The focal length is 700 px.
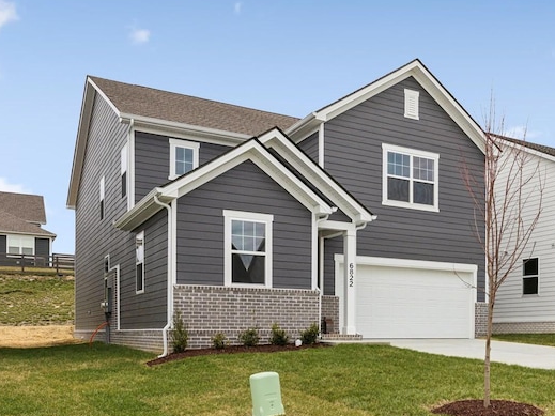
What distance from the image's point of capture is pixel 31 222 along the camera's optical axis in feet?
178

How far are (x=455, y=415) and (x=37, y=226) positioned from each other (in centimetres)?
5051

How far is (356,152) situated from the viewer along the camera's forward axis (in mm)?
20192

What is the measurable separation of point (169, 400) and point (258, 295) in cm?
616

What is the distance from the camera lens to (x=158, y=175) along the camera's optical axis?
19.2 metres

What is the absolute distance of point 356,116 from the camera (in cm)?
2035

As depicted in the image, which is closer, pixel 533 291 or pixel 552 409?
pixel 552 409

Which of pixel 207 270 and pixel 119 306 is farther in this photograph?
pixel 119 306

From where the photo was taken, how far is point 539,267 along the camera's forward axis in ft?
82.9

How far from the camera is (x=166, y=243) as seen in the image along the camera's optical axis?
50.8ft

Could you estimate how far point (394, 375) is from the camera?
11.2 metres

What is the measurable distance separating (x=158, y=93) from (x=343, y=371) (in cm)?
1443

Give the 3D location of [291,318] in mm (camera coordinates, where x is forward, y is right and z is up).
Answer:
(16249, 324, -2565)

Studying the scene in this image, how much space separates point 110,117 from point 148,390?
42.4 ft

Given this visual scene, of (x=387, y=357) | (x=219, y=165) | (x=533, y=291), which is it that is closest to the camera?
(x=387, y=357)

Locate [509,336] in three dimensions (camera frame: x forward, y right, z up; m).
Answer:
(23.35, 7.83, -4.33)

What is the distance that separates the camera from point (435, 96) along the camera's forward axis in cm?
2165

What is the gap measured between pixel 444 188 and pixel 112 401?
46.3ft

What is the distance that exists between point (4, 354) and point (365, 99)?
39.2 feet

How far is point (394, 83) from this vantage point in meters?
21.0

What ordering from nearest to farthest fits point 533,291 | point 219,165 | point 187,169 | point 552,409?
point 552,409, point 219,165, point 187,169, point 533,291

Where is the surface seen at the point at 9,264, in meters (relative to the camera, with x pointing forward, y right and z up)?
(47.39, -18.03, -3.81)
